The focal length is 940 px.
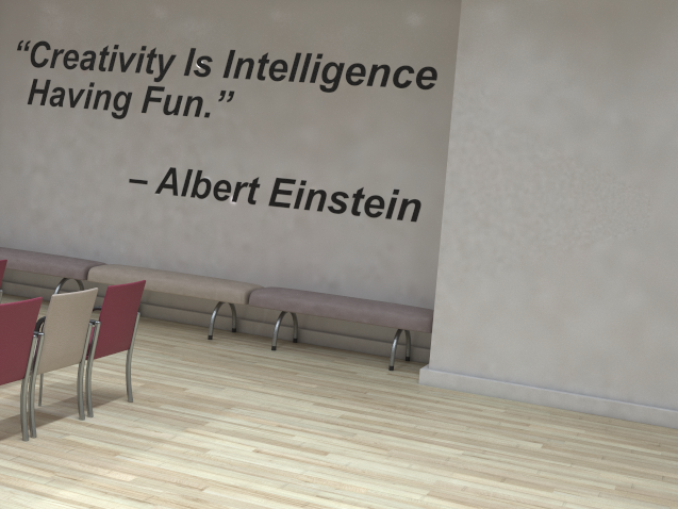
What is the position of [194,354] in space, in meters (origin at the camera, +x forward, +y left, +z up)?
(8.54, 1.29, -0.89)

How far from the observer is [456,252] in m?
7.98

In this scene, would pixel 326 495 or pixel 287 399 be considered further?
pixel 287 399

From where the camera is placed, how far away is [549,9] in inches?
297

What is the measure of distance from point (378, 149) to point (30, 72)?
4241mm

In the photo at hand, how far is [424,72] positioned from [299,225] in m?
1.95

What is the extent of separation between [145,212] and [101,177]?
2.20 feet

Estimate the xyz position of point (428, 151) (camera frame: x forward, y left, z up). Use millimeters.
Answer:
(8884, -847, 973)

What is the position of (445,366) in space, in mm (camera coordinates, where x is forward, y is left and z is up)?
(8082, -905, -949)

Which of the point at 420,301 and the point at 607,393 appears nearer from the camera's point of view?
the point at 607,393

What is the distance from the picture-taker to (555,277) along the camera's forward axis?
7.68 meters

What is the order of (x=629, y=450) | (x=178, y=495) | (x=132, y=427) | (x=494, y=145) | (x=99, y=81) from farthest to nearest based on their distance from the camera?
1. (x=99, y=81)
2. (x=494, y=145)
3. (x=629, y=450)
4. (x=132, y=427)
5. (x=178, y=495)

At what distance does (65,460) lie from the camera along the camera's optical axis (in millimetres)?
5548

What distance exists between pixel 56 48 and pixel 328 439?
6145 millimetres

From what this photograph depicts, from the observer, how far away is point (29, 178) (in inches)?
418

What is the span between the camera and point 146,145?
10.0 m

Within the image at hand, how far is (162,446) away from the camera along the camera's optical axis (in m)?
5.93

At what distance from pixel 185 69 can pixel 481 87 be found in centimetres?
348

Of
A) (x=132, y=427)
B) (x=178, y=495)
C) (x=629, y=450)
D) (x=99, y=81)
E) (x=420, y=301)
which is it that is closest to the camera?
(x=178, y=495)

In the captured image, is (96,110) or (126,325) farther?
(96,110)

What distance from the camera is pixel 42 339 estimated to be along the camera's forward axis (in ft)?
19.1

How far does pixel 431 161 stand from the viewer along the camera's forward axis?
887 cm

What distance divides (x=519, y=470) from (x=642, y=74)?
3.29 metres
